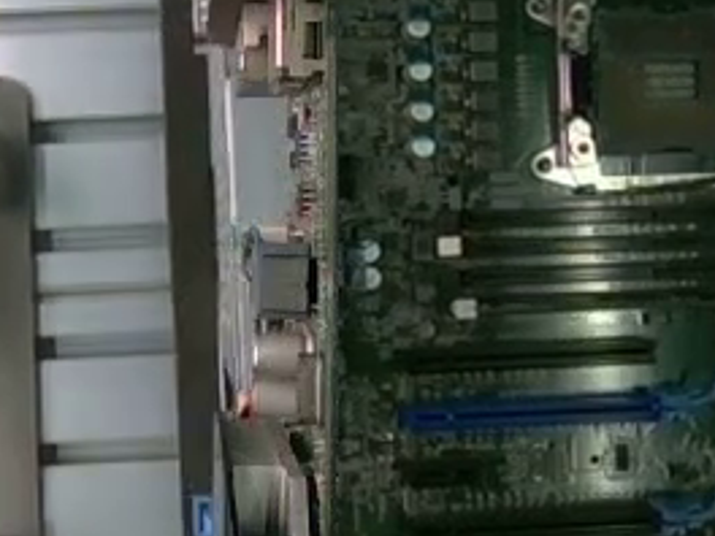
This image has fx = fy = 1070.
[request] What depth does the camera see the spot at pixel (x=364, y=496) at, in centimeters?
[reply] Around 38.5 centimeters.
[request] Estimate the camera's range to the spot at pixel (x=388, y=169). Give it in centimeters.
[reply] I'd estimate 38.5 centimeters.
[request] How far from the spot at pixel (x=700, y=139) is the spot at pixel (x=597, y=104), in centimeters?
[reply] That's roughly 4.0 centimeters.
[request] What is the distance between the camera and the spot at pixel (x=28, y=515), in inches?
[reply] It's about 15.0 inches away.
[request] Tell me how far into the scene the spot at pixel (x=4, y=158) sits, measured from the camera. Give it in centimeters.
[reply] I'd estimate 37.6 centimeters.
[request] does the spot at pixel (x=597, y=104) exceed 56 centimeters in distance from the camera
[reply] no
